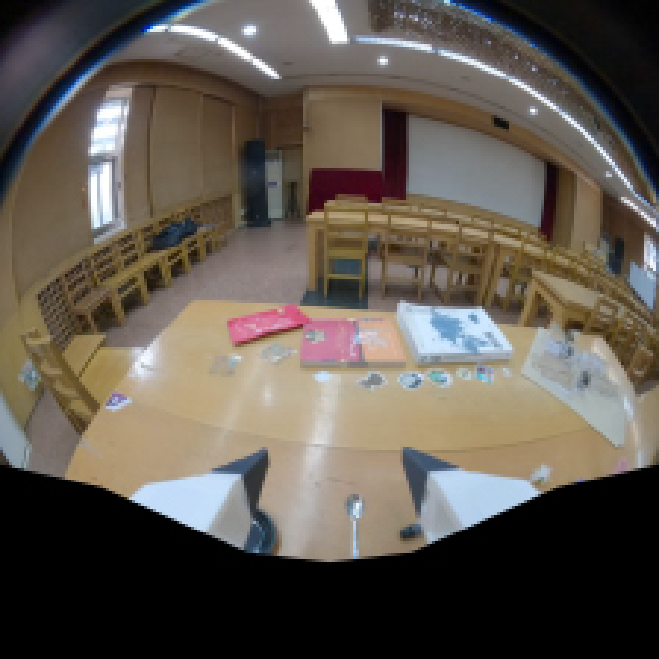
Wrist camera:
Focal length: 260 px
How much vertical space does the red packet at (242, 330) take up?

1.7 cm

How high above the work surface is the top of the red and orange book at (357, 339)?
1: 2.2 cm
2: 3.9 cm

1

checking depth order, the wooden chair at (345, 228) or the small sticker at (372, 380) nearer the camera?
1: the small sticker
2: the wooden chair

1

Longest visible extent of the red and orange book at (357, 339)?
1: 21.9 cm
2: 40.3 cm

1

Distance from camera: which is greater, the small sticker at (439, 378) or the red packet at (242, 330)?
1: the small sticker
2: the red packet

2

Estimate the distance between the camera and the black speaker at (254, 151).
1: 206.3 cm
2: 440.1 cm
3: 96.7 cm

2

